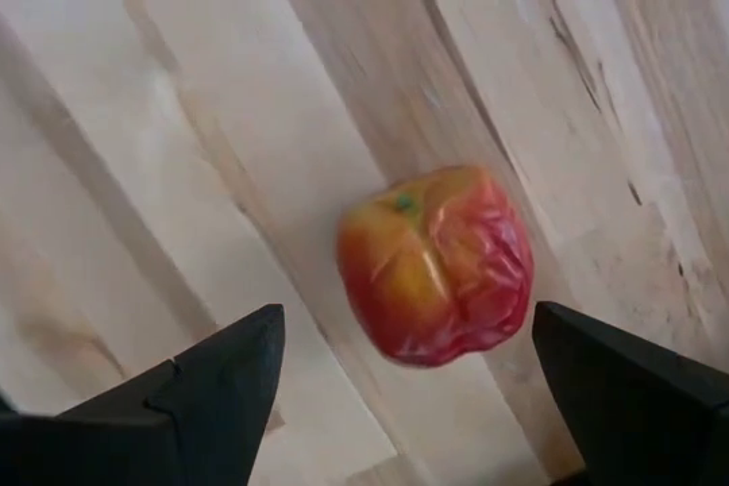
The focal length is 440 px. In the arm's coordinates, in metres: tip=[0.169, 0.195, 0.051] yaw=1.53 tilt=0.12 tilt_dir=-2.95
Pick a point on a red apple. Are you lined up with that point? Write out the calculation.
Red apple: at (436, 265)
Where the gripper would land: (416, 300)
Error right in the picture ≈ 0.005 m
Error up in the picture ≈ 0.010 m
Picture right, in the arm's axes = (cos(yaw), sin(yaw)) = (cos(1.53), sin(1.53)) = (0.041, 0.999)
Picture up, in the arm's axes = (-sin(yaw), cos(yaw)) = (-0.999, 0.041)
Move = error right × picture right + error up × picture up = 0.005 × (0.041, 0.999) + 0.010 × (-0.999, 0.041) = (-0.010, 0.005) m
Goal = tip + move = (0.169, 0.195) + (-0.010, 0.005) = (0.159, 0.200) m
Length of the move = √((-0.010)² + 0.005²) = 0.011 m
Lined up (within 0.02 m)? 0.011 < 0.02, so yes
